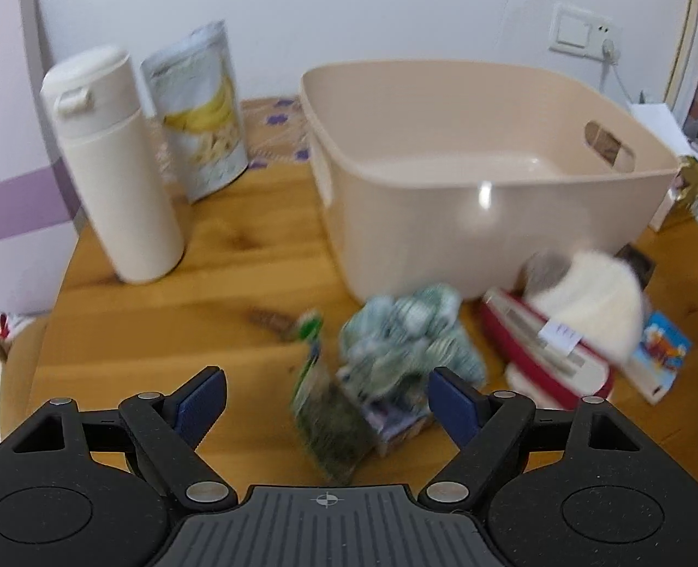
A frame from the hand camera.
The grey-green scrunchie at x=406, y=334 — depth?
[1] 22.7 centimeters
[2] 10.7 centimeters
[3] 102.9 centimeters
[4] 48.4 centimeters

1

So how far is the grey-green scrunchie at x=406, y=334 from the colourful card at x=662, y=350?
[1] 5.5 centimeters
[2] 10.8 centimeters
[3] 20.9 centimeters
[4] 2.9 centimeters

3

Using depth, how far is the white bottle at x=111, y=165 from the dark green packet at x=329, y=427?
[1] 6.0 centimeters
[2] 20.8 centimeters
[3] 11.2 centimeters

2

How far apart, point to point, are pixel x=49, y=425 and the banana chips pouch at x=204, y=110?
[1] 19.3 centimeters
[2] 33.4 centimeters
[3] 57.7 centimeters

2

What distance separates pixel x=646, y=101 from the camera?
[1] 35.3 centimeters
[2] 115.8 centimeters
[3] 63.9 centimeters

3

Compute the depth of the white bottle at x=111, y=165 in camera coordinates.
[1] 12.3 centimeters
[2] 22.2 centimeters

2

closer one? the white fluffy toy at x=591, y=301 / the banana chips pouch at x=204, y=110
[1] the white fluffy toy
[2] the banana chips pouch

1

